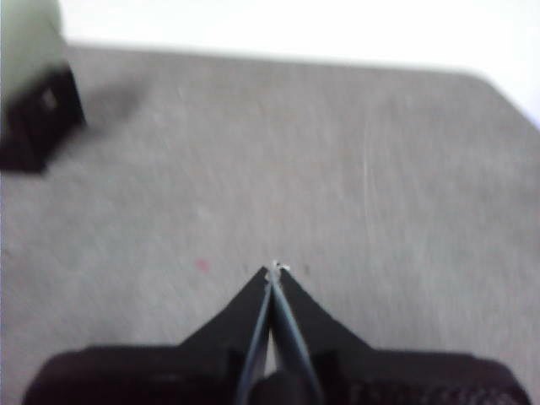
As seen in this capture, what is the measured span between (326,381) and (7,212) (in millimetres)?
384

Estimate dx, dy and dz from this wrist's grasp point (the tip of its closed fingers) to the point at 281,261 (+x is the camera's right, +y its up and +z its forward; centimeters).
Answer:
(0.4, -2.7, 19.9)

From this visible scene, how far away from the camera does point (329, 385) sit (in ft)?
0.202

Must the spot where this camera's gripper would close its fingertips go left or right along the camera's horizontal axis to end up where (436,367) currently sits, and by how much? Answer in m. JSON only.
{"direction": "right", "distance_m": 0.023}

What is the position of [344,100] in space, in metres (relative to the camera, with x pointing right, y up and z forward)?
(0.105, 0.156, 0.590)

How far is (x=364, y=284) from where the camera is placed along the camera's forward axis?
1.050 feet

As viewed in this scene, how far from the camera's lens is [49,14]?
0.378 metres

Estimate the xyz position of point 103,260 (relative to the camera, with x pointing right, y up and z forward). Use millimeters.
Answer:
(-144, -49, 317)

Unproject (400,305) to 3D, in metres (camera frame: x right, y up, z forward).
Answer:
(0.099, -0.084, 0.307)

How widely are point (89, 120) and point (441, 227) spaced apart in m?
0.436

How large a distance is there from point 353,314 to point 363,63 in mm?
561

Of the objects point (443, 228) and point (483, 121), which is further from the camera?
point (483, 121)

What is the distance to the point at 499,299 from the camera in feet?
1.048

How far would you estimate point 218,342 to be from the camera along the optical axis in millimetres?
80

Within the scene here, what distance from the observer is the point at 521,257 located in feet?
1.175

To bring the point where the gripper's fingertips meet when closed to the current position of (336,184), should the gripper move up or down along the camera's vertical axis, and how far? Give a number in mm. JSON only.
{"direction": "up", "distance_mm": 45}

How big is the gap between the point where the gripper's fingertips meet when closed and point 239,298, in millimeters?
33

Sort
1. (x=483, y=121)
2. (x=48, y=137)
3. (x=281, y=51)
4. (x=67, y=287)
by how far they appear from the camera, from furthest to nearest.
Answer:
(x=281, y=51)
(x=483, y=121)
(x=48, y=137)
(x=67, y=287)

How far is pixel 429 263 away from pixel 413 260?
0.014 meters

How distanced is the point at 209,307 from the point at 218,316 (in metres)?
0.210

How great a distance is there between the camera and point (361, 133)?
1.686 feet

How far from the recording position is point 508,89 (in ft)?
2.482

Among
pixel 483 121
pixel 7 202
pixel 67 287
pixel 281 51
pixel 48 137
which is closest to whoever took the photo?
pixel 67 287

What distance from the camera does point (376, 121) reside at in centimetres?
54.3

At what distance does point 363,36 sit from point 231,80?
0.267 metres

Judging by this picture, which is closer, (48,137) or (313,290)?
(313,290)

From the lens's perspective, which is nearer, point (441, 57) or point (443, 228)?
point (443, 228)
